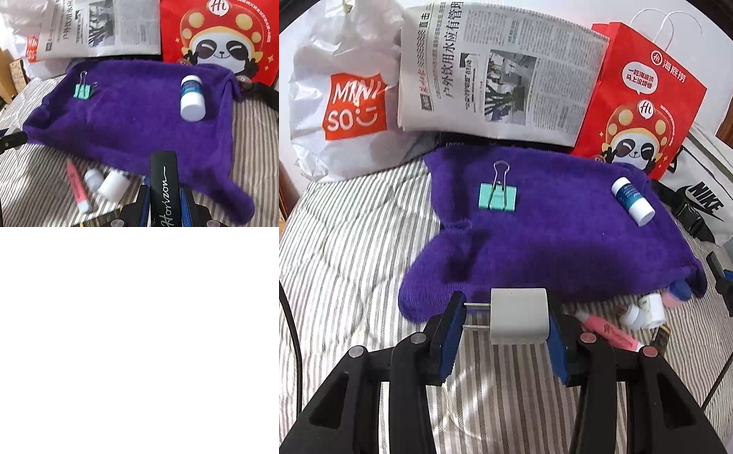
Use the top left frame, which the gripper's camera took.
### Would the black Horizon case at (165, 206) be more than 20cm from the camera in this shot?
1) Yes
2) No
2) No

### Is pixel (158, 155) less than 31cm from the camera?
1) No
2) Yes
2) Yes

### How far back from the lens is pixel (52, 63)?
1) 40.8cm
2) 83.6cm
1) 40.8cm

### Is it the pink tube at (77, 189) or pixel (230, 37) that's closer to the camera?
1) pixel (230, 37)
2) the pink tube at (77, 189)
2) the pink tube at (77, 189)

### How far from the pink tube at (77, 189) is the black Horizon case at (165, 206)?
1) 6.9cm
2) 14.2cm
3) 9.9cm
2) 14.2cm

### Pixel (228, 160) nearer to the lens than pixel (187, 162)?
1) Yes
2) No
1) Yes

